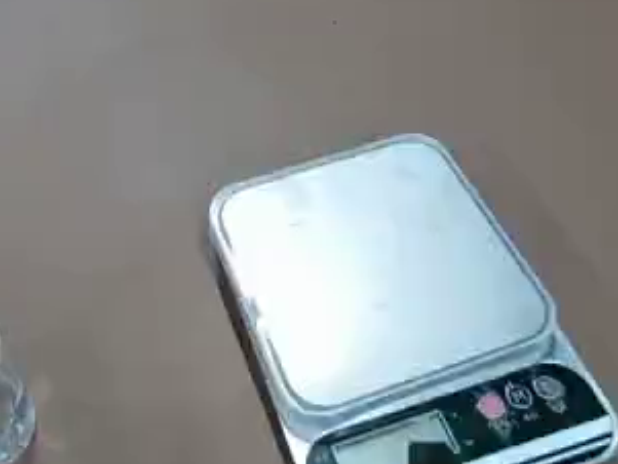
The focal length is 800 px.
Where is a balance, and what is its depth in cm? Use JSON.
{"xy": [399, 325], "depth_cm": 38.4}
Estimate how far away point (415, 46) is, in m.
0.579
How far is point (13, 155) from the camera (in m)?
0.539
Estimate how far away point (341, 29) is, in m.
0.597
